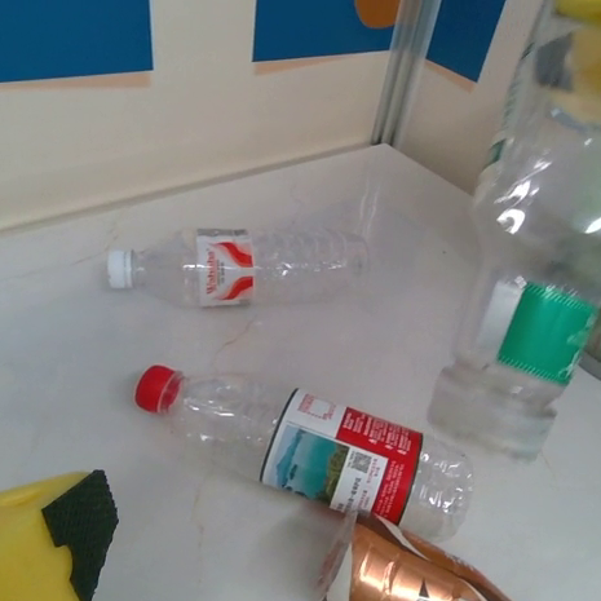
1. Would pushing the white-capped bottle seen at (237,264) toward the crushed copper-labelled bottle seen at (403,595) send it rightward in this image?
Yes
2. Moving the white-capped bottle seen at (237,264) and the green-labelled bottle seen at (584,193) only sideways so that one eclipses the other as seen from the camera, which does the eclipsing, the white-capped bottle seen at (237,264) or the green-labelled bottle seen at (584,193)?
The green-labelled bottle
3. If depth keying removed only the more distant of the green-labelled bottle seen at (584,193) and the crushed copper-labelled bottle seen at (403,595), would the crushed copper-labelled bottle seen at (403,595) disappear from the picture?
Yes
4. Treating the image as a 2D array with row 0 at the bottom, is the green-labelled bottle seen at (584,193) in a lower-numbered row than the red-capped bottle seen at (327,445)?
No
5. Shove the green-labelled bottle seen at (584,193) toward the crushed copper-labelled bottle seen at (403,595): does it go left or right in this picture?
Left
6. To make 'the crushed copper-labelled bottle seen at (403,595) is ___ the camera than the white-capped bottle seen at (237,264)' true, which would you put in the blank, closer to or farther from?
Closer to
